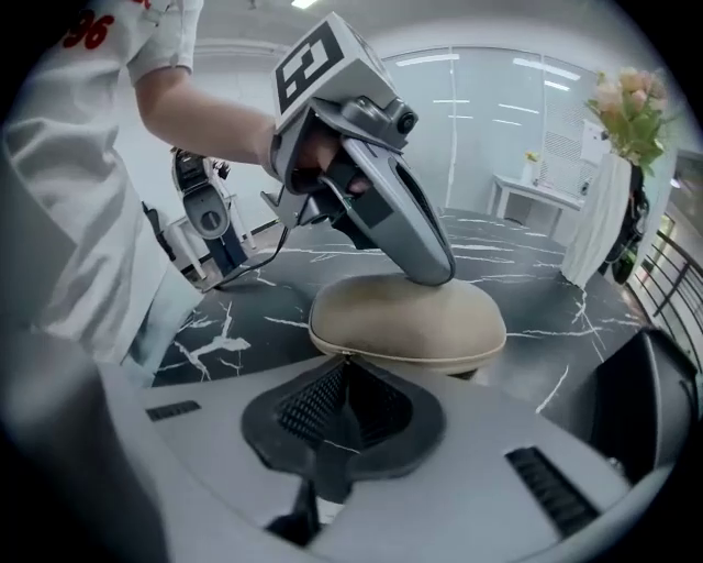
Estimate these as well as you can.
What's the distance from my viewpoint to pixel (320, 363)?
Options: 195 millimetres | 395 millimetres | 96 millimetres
96 millimetres
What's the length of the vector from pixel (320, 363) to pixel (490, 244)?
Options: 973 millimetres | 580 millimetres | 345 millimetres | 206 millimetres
345 millimetres
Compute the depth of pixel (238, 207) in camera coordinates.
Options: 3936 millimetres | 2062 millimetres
2062 millimetres
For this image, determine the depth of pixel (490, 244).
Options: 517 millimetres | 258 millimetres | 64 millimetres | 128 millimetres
258 millimetres
